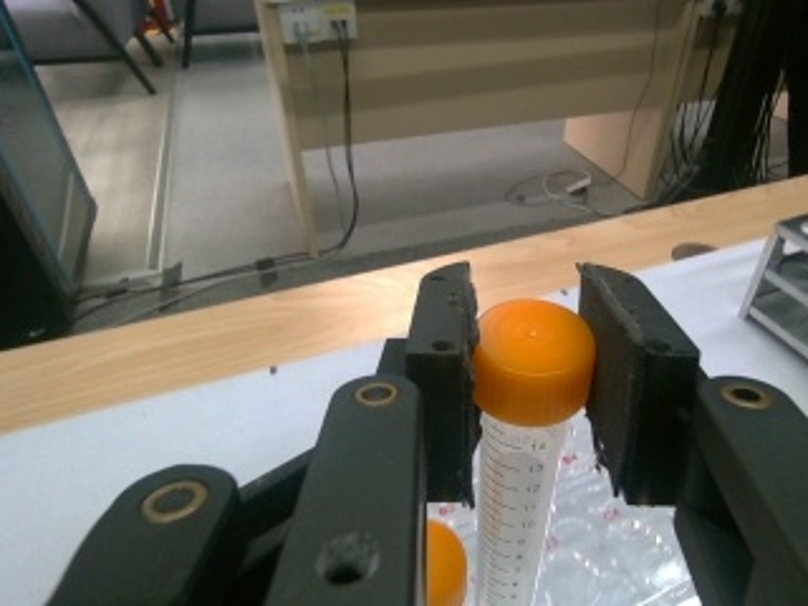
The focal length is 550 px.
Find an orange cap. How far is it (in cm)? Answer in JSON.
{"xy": [534, 357], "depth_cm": 9.2}
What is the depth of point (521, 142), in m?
2.366
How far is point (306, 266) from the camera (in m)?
1.617
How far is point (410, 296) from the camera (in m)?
0.414
